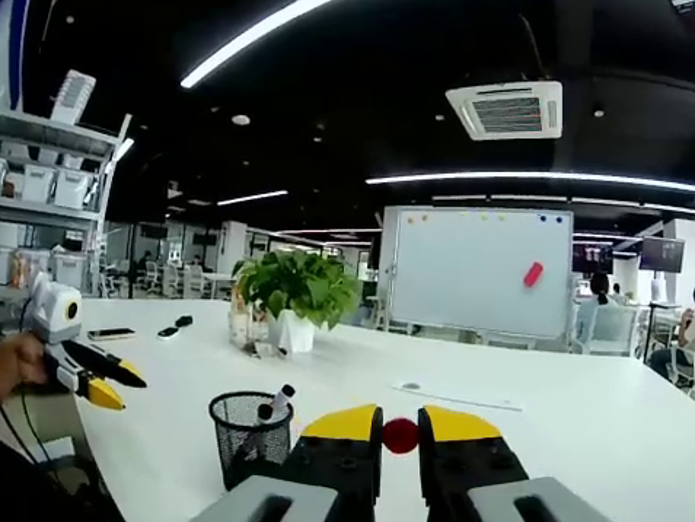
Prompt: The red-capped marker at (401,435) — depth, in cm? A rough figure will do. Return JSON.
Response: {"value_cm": 10}

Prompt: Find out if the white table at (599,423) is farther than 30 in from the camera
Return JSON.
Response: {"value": false}

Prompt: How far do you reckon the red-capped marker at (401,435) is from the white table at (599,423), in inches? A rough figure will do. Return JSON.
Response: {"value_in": 21}

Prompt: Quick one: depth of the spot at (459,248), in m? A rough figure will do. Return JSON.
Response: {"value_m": 1.41}

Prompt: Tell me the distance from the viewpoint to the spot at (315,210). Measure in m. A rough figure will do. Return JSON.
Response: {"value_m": 5.32}

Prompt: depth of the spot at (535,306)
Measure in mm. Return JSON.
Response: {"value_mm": 1179}

